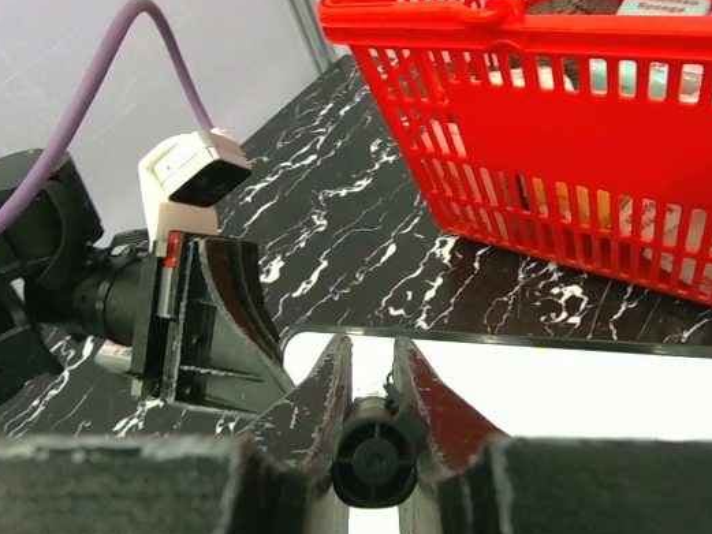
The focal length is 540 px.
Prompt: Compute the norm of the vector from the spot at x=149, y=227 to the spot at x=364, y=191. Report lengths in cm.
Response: Estimated: 33.7 cm.

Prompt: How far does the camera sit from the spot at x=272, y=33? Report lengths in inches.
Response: 31.9 in.

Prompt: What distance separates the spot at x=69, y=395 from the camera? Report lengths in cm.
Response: 55.1 cm from the camera.

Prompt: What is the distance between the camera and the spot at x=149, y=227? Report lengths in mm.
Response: It's 316 mm away.

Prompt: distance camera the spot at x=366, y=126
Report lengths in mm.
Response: About 714 mm.

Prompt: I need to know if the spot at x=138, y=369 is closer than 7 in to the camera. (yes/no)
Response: No

